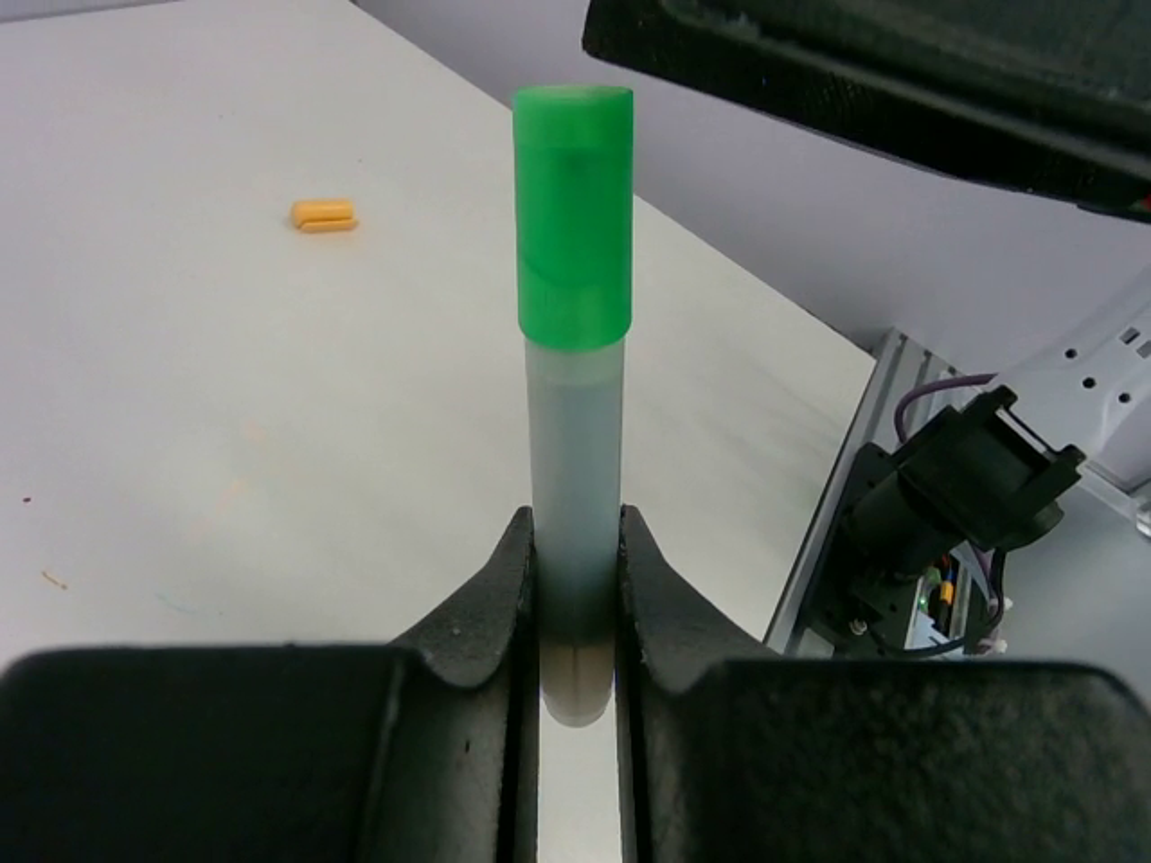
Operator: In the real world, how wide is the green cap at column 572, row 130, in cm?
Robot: 1.4 cm
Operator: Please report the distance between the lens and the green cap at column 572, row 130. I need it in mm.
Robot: 79 mm
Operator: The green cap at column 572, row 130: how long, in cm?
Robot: 3.1 cm
